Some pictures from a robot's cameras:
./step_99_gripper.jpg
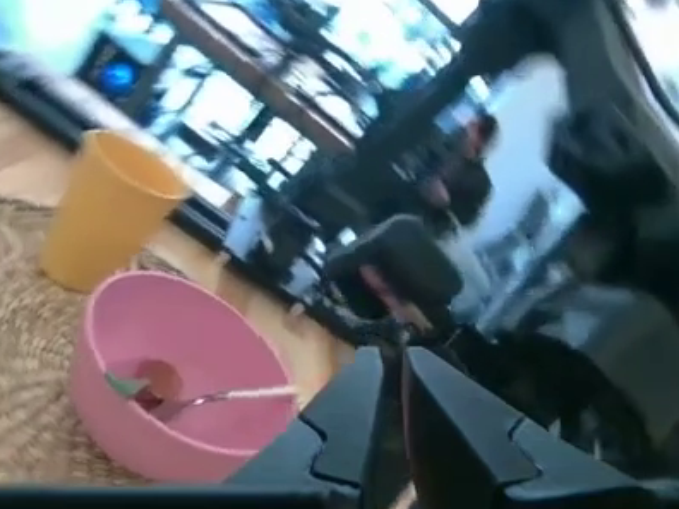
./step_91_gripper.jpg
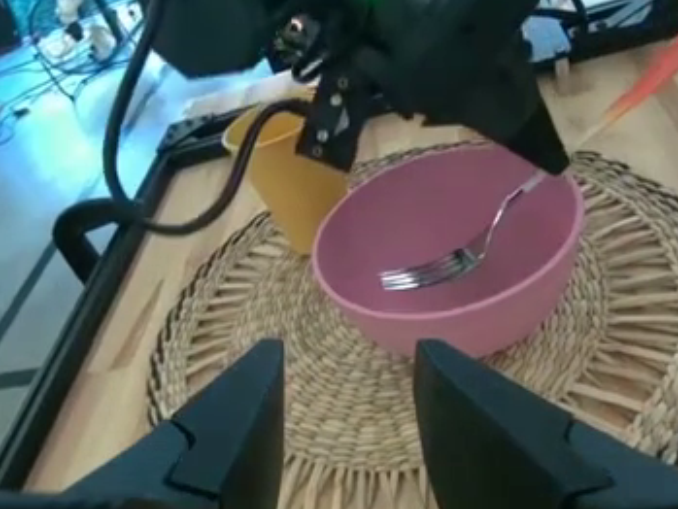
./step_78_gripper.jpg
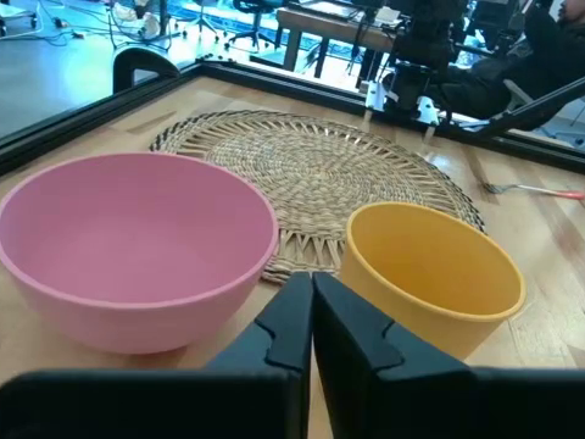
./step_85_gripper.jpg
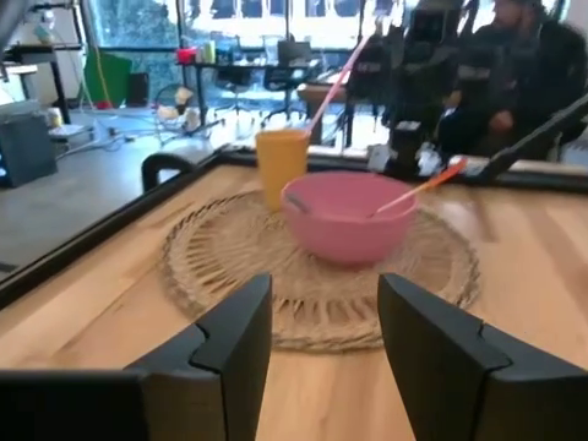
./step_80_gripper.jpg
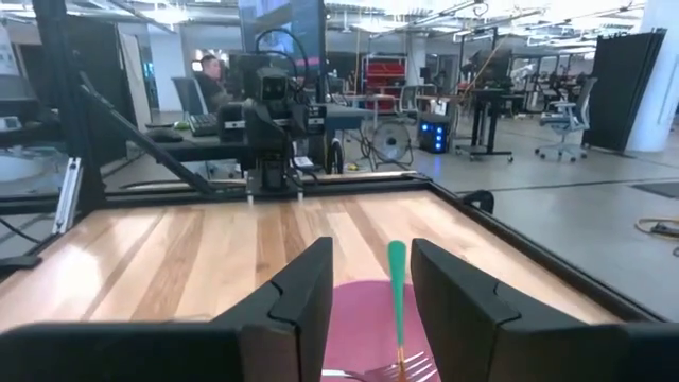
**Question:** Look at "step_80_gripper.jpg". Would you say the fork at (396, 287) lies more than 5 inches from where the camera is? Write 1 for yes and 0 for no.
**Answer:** 1

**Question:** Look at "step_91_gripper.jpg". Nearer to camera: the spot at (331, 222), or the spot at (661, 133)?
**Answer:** The spot at (331, 222).

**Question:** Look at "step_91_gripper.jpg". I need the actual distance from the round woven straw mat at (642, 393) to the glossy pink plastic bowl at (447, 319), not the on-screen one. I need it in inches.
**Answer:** 4.4 inches.

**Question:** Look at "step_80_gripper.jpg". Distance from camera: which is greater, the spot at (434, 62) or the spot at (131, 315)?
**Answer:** The spot at (434, 62).

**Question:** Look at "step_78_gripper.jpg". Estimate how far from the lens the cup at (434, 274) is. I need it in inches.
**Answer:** 8.7 inches.

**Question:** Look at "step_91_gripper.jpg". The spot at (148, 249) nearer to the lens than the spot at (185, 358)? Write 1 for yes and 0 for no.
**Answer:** 0

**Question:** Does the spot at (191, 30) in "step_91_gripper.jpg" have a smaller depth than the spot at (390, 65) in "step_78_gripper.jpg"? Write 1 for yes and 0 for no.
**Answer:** 1

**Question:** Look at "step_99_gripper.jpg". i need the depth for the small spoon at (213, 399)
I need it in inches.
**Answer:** 15.8 inches.

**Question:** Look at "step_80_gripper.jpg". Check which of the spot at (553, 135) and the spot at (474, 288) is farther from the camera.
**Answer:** The spot at (553, 135).

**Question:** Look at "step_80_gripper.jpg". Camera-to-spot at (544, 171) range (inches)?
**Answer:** 169.6 inches.

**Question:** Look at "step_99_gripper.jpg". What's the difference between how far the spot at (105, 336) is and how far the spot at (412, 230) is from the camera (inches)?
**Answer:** 5.5 inches.

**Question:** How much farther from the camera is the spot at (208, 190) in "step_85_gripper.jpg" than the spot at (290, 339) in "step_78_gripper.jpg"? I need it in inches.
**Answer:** 24.3 inches.

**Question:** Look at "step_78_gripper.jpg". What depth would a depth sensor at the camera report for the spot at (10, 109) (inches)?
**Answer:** 92.8 inches.

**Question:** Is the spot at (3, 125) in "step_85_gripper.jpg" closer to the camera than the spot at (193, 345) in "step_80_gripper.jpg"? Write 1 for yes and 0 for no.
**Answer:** 0

